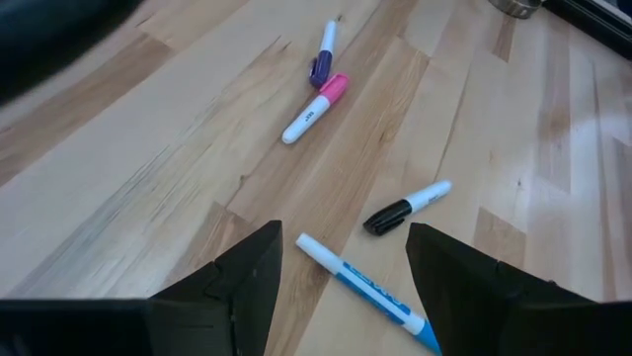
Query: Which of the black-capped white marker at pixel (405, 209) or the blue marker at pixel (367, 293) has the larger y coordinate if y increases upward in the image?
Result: the black-capped white marker
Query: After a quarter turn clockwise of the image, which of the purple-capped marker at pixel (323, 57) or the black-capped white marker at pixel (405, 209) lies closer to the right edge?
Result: the purple-capped marker
